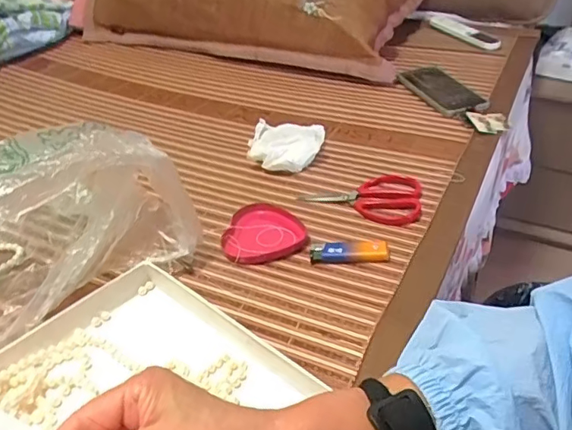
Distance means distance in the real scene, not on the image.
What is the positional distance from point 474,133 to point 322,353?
0.438m

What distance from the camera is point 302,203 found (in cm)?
62.3

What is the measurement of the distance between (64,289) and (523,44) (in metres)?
0.901

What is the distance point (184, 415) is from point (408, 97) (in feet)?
2.314

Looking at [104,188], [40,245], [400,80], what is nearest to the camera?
[104,188]

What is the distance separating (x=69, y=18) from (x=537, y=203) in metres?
1.135

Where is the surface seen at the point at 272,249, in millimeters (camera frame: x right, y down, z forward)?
(-14, 37, 554)

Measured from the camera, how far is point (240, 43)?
3.391 ft

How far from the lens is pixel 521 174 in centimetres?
107.2

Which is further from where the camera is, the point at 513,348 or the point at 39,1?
the point at 39,1

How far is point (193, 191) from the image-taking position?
671 mm

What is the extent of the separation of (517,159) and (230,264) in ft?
2.439

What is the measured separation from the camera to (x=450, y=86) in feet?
2.777

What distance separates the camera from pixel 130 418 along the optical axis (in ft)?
0.912

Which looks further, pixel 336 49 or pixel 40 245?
pixel 336 49

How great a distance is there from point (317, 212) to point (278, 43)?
50.2 cm

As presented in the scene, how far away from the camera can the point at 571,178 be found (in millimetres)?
1104

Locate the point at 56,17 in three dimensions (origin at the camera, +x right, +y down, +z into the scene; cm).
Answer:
(-50.4, -43.2, 112.7)

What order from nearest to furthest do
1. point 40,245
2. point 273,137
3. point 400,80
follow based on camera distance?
1. point 40,245
2. point 273,137
3. point 400,80

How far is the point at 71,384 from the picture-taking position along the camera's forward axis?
16.83 inches

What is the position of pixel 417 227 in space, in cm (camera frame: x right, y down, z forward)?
(14.6, 1.4, 57.0)

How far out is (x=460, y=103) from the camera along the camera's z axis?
0.793 m

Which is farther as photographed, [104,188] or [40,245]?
[40,245]
